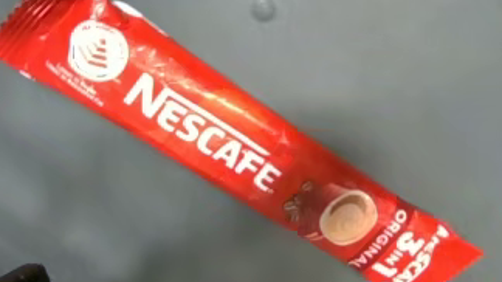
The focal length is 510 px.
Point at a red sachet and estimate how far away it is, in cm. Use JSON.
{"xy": [75, 37], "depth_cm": 12.5}
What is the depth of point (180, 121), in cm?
13.7
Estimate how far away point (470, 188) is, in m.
0.17
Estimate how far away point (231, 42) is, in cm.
13.8
